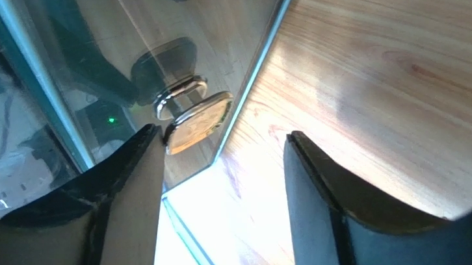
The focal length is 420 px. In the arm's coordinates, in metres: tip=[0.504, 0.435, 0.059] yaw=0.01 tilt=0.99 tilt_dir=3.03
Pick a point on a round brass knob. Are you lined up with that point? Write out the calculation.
Round brass knob: at (196, 118)
Going straight down, the gripper lands at: (308, 93)
Error right in the image ≈ -0.011 m
Error up in the image ≈ 0.003 m
Image right, in the arm's axes = (cos(yaw), sin(yaw)) = (cos(0.01), sin(0.01)) = (1.000, 0.010)
Image up, in the arm's axes = (-sin(yaw), cos(yaw)) = (-0.010, 1.000)
Move = error right × image right + error up × image up = -0.011 × (1.000, 0.010) + 0.003 × (-0.010, 1.000) = (-0.011, 0.003) m
Goal = tip + move = (0.504, 0.435) + (-0.011, 0.003) = (0.493, 0.438) m
Distance to move = √((-0.011)² + 0.003²) = 0.011 m
Lined up (within 0.02 m)? 0.011 < 0.02, so yes
